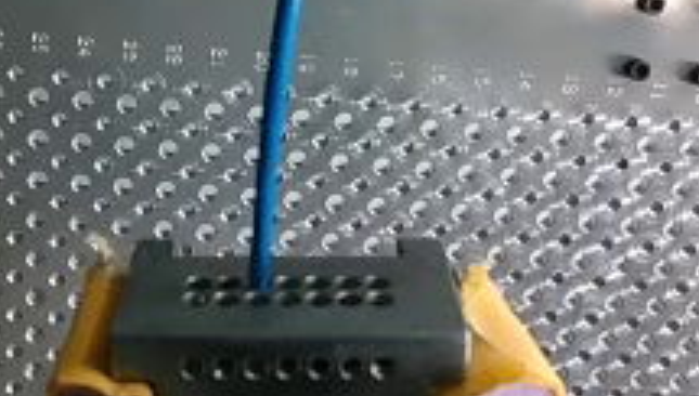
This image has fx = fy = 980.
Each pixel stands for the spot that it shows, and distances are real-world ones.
[INFO] distance the spot at pixel (362,30) to the spot at pixel (642,280): 18 centimeters
[INFO] the spot at pixel (417,115) / the spot at pixel (219,248) distance: 11 centimeters
[INFO] the spot at pixel (34,206) → the spot at pixel (603,30) length: 27 centimeters
[INFO] the spot at pixel (219,248) observed depth: 47 centimeters
[INFO] the spot at pixel (34,206) depth from viewpoint: 45 centimeters
[INFO] the spot at pixel (4,251) distance from lens: 46 centimeters
[INFO] the spot at pixel (362,30) depth: 43 centimeters
